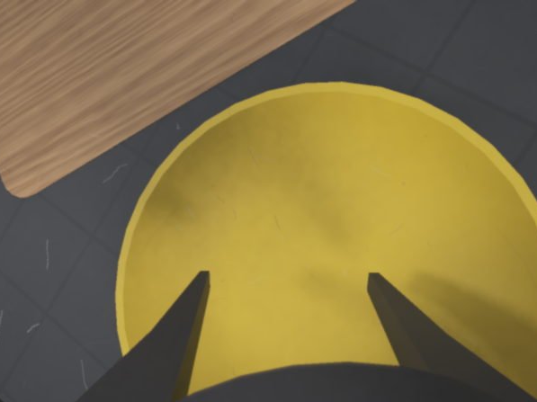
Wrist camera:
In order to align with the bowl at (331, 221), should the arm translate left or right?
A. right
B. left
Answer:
A
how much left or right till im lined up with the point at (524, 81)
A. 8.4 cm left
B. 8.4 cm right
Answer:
B
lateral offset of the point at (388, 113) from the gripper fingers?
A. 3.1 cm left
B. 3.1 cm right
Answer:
B
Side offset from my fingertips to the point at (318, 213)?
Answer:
1.3 cm right.
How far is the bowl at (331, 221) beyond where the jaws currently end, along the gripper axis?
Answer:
2.3 cm.
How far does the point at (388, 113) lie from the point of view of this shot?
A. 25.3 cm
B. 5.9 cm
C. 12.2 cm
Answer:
C
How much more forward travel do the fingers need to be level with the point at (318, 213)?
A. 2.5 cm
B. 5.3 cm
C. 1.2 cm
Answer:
A
